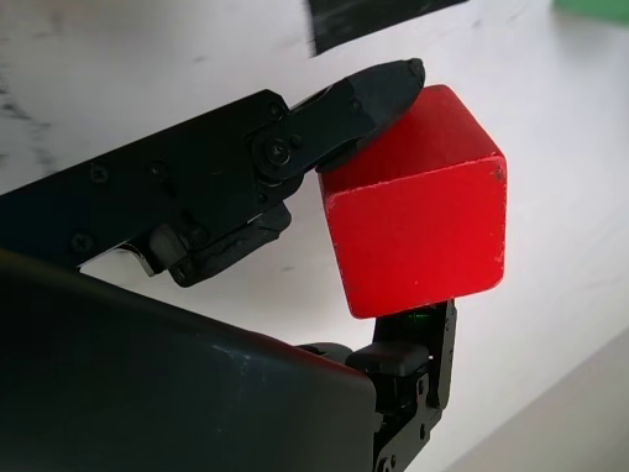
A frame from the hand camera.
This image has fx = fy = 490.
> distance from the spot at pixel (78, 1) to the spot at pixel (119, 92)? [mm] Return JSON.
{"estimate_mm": 28}
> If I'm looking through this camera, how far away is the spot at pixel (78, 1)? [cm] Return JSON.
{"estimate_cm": 14.8}
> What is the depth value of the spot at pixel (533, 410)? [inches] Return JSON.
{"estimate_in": 29.4}
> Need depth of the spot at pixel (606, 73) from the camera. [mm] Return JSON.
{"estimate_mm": 321}
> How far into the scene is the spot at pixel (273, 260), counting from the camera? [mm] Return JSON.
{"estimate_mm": 247}
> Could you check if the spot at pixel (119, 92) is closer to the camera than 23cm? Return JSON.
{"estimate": true}
